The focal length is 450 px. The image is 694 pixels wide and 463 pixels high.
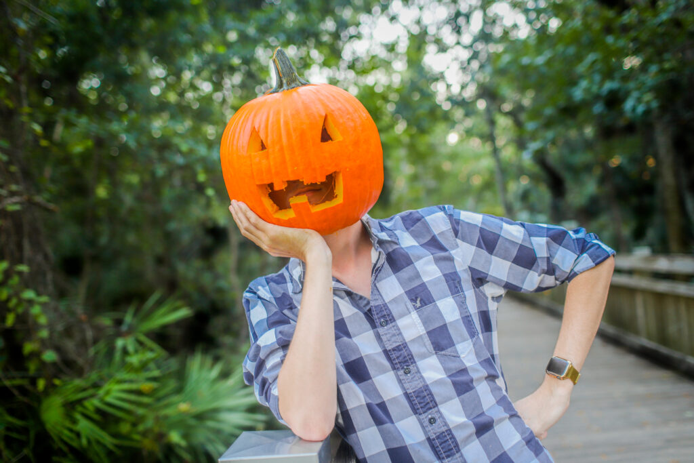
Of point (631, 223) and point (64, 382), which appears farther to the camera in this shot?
point (631, 223)

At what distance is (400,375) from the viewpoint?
1.30 meters

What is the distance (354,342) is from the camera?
4.34 feet

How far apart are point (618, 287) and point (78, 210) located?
7239mm

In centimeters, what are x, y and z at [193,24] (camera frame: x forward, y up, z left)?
(493, 227, 168)

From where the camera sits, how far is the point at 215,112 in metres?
5.72

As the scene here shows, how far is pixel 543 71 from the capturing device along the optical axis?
677 centimetres

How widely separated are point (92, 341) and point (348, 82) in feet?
14.9

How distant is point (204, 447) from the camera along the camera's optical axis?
3496mm

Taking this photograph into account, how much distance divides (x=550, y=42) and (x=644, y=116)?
1.94 m

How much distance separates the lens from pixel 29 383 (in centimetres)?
278

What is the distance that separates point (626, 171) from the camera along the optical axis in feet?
29.8

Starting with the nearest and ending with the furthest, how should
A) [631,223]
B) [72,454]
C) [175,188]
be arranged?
[72,454]
[175,188]
[631,223]

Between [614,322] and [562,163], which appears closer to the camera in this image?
[614,322]

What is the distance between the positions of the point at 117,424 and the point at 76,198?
142 inches

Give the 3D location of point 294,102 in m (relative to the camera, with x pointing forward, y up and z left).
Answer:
(1.31, 0.38, 0.15)

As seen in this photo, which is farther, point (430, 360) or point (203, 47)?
point (203, 47)

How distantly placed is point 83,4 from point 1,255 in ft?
8.61

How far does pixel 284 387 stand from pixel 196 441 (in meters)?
2.48

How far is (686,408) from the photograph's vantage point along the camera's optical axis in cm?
396

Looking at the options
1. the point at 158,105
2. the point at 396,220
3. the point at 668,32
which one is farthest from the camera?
the point at 158,105

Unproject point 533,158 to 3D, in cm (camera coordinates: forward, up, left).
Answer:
(1038, 167, -428)

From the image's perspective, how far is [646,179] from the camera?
28.9ft
